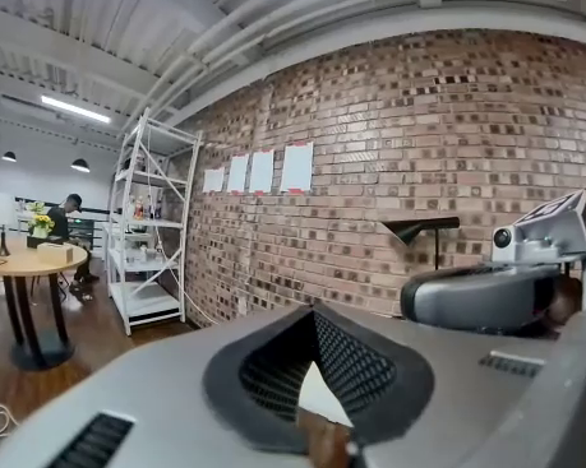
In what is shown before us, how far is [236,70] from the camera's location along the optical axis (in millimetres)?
1563

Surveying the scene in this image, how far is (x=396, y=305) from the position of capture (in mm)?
801

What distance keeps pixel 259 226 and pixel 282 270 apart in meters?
0.333

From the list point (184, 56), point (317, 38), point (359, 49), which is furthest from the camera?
point (184, 56)

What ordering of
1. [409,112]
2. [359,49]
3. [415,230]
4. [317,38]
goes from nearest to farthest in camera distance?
[415,230] < [409,112] < [359,49] < [317,38]

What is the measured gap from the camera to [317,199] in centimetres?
103.6

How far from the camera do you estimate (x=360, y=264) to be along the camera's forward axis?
2.952 ft

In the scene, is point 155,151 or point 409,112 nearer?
point 409,112

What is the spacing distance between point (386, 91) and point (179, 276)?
88.67 inches

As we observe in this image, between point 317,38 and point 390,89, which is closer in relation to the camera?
point 390,89

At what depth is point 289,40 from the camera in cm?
119.0

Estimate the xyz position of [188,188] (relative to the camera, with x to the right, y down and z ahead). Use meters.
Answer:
(-1.032, -0.429, 1.741)

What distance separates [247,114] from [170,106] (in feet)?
5.990

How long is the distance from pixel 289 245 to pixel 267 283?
300mm

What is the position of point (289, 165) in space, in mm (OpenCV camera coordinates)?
(-26, -427, 1144)

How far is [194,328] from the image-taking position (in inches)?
67.60

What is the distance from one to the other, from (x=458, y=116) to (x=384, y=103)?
385 mm

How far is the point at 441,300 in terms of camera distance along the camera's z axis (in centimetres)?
7.7

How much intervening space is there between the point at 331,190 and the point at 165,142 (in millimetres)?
1865

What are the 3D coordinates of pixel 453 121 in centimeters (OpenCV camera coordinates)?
(74.7, -50.7, 62.7)

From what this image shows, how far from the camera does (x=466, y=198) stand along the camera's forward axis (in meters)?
0.629

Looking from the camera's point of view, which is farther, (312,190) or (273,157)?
(273,157)

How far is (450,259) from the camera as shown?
675 mm
